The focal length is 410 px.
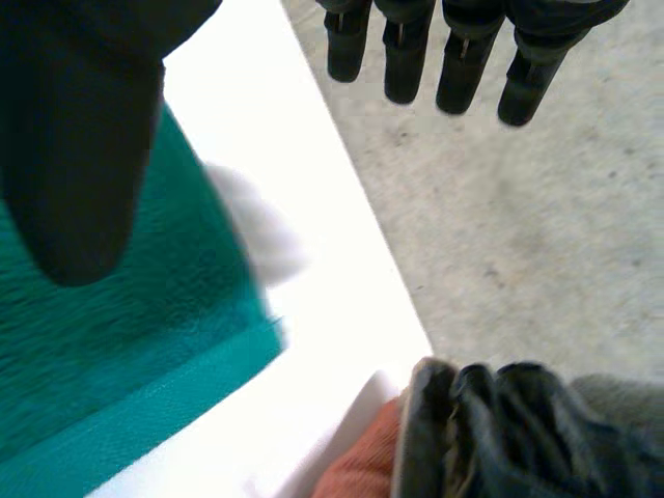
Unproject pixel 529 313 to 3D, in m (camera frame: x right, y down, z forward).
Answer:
(0.239, 0.081, 0.483)

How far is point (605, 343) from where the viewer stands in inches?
17.96

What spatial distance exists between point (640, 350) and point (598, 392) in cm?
32.9

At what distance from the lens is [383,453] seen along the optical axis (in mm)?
204

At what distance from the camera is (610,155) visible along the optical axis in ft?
1.440

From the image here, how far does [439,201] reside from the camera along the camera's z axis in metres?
0.510

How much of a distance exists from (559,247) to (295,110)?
33.3 centimetres

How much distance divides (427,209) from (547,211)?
0.443ft

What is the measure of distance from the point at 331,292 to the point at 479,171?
27.9 centimetres

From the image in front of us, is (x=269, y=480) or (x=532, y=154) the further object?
(x=532, y=154)

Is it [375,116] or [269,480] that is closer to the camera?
[269,480]

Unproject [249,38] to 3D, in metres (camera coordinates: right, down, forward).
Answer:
(-0.074, -0.194, 0.382)

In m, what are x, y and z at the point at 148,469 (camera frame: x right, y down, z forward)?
(-0.059, 0.074, 0.134)

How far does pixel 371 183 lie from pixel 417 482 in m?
0.423

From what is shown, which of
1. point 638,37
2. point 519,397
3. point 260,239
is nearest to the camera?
point 519,397

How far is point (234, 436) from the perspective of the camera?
0.561 ft

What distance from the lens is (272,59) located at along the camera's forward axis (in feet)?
1.371

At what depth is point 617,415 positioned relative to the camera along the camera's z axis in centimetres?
17.3

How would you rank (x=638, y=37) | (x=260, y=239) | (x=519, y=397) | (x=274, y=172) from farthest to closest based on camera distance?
(x=638, y=37)
(x=274, y=172)
(x=260, y=239)
(x=519, y=397)

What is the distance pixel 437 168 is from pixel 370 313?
8.93 inches

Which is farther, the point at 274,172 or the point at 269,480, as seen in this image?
the point at 274,172

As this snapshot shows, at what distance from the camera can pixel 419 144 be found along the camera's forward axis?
512 millimetres

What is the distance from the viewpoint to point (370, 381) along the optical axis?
1.028 ft
